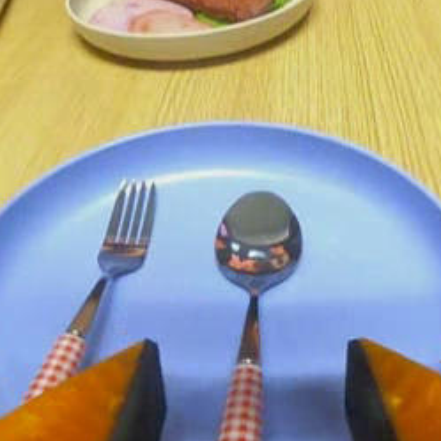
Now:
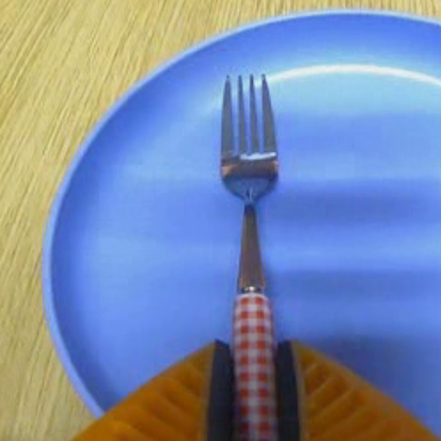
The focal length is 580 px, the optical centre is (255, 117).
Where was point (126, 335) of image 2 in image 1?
[4, 375]
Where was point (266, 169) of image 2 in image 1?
[136, 252]
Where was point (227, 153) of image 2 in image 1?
[103, 237]
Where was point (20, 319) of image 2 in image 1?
out of view
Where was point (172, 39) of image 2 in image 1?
[77, 149]
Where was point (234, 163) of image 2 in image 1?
[108, 246]
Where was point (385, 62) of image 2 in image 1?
[249, 164]
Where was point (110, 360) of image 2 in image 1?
out of view
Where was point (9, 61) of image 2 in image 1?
out of view
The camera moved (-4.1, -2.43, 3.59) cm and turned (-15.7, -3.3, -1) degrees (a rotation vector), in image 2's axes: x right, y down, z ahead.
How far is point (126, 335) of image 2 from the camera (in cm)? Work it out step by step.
Match in image 1: (4, 375)
Lens distortion: too large to triangulate
Depth by eye ≈ 16.9 cm
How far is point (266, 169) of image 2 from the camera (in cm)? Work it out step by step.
Match in image 1: (136, 252)
Lens distortion: too large to triangulate
Depth by eye ≈ 20.9 cm
